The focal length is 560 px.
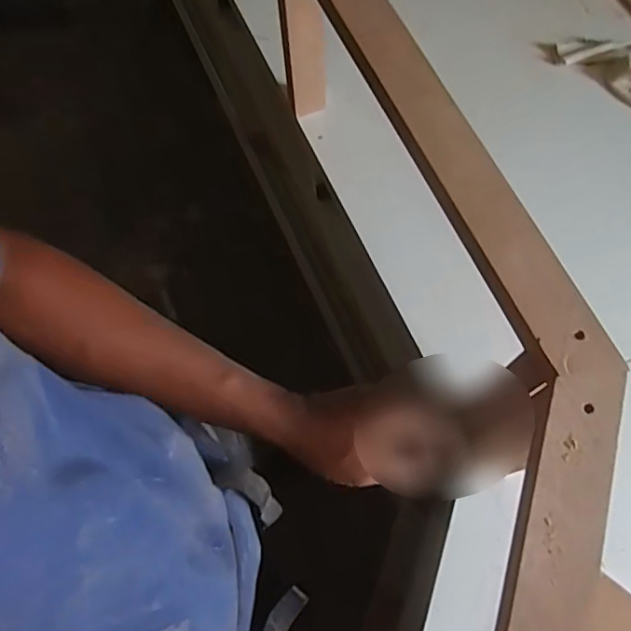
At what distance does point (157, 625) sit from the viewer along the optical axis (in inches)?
12.29

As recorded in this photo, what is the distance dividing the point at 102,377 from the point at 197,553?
0.142 m

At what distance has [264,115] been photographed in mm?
1726

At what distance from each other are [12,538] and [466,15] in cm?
93.9

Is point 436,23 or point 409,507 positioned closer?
point 436,23

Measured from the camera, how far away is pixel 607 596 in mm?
572

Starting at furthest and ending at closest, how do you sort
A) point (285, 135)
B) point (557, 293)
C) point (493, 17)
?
point (285, 135)
point (493, 17)
point (557, 293)

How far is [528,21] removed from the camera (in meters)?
0.865

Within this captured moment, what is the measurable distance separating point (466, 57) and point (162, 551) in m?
0.801

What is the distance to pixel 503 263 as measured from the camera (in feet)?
1.309

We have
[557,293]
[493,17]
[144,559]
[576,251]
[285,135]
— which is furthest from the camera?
[285,135]

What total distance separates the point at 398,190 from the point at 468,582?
48.4 centimetres

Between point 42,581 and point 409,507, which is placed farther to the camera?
point 409,507

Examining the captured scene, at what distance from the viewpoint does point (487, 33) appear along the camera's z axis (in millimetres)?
866

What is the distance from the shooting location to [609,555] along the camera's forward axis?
590 mm

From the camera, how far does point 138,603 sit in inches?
12.08

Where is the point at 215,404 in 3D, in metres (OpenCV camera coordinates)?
(-0.074, 0.067, 0.431)

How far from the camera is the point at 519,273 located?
39.4 centimetres

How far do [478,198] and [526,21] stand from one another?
62.1 centimetres

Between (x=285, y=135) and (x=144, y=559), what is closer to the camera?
(x=144, y=559)

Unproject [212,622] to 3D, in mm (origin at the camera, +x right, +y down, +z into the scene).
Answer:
(-60, 183, 347)

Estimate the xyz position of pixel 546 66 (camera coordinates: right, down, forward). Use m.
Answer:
(0.351, -0.378, 0.826)

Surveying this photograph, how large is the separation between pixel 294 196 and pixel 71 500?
1601mm
